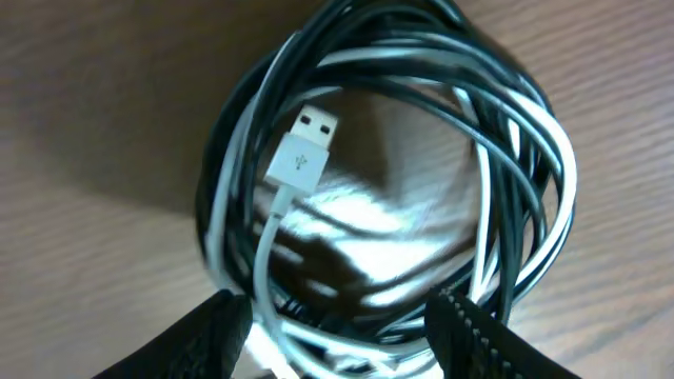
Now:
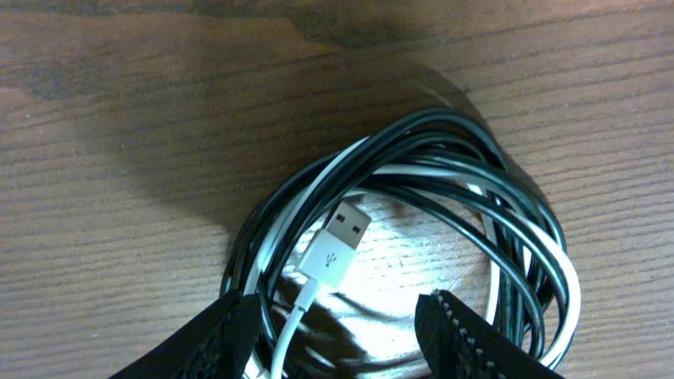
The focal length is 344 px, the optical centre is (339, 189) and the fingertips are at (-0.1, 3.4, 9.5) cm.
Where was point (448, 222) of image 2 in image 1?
[420, 105]
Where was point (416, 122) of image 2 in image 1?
out of view
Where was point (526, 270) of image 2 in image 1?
[516, 149]
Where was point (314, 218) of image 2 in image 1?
[274, 123]
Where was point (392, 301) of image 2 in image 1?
[381, 215]
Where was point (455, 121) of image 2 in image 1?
out of view
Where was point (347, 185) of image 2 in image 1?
[298, 78]
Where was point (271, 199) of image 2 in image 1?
[221, 111]
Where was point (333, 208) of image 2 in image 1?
[295, 112]
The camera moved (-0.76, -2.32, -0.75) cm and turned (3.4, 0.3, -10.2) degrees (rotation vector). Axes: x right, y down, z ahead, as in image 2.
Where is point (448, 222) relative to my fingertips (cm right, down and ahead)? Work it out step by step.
Same point in image 1: (420, 105)
Lens distortion: small
With the camera's turn undone = (420, 105) rotated by (-3.4, -0.3, 10.2) degrees = (429, 142)
Shift in y = 142 - 222 = -80 px
Pixels from centre = 142 - 189 = -47 px
Depth = (focal length * move down - pixels from centre * move ahead) / shift = (344 * (-2.32) - (-47) * (-0.75)) / (-80) = (-798.08 - 35.25) / (-80) = -833.33 / (-80) = 10.4 cm
Right of the camera = (x - centre x) * depth / focal length = (448 - 339) * 10.4 / 344 = 3.3 cm
Down from the camera = (y - centre y) * depth / focal length = (222 - 189) * 10.4 / 344 = 1.0 cm
From the fingertips = (right, down, depth) - fingertips = (3.3, 1.0, 10.4) - (-0.1, 3.4, 9.5) = (3.4, -2.4, 0.9) cm
If I closed now, would that point be between the fingertips? no
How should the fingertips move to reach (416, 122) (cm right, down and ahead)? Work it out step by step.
Same point in image 1: out of view, so can't triangulate
Depth: about 9.4 cm
Right of the camera = (x - centre x) * depth / focal length = (416 - 339) * 9.4 / 344 = 2.1 cm
Down from the camera = (y - centre y) * depth / focal length = (122 - 189) * 9.4 / 344 = -1.8 cm
From the fingertips = (right, down, depth) - fingertips = (2.1, -1.8, 9.4) - (-0.1, 3.4, 9.5) = (2.2, -5.2, -0.1) cm
If I closed now, would that point be between the fingertips? no
